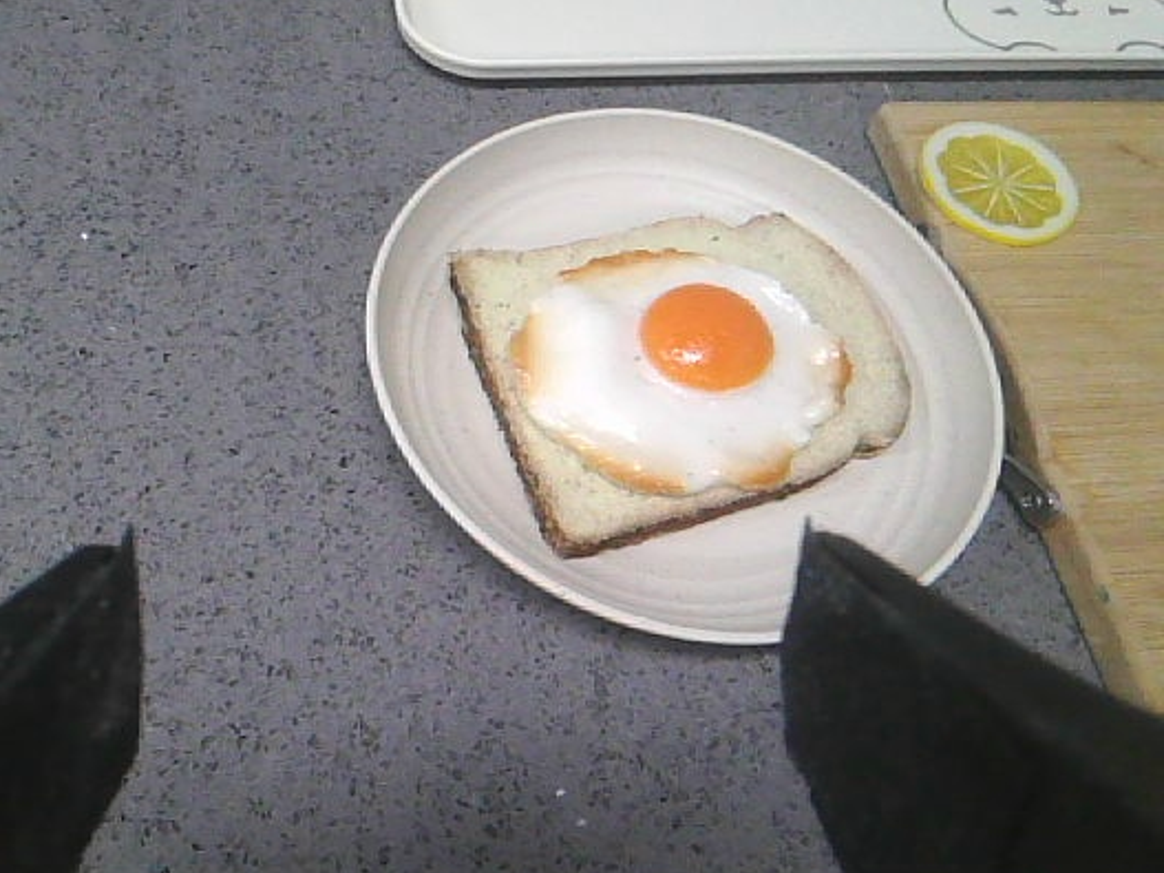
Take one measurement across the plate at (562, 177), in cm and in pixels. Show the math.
Real size ≈ 19.6 cm
Edge pixels: (392, 230), (979, 523)
Apparent size = √((979 − 392)² + (523 − 230)²) = 656 px
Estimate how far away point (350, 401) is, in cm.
34.3
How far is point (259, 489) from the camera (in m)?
0.322
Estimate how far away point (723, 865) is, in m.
0.278
